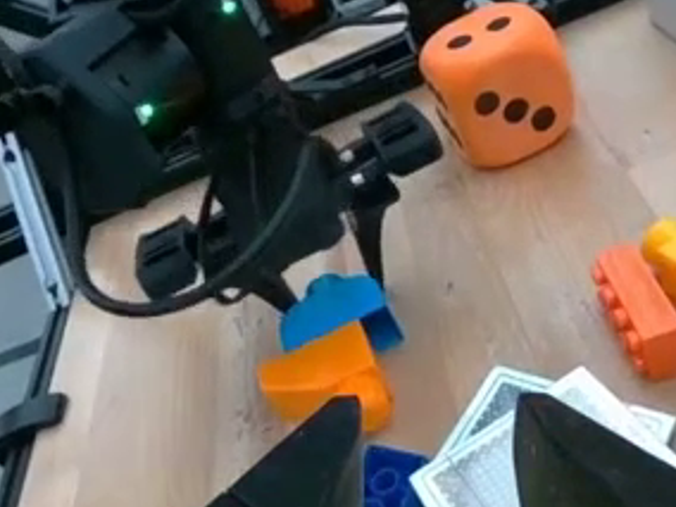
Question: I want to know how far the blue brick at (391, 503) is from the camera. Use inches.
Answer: 13.7

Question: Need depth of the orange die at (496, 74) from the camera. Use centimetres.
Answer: 47.8

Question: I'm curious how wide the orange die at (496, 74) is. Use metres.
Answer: 0.086

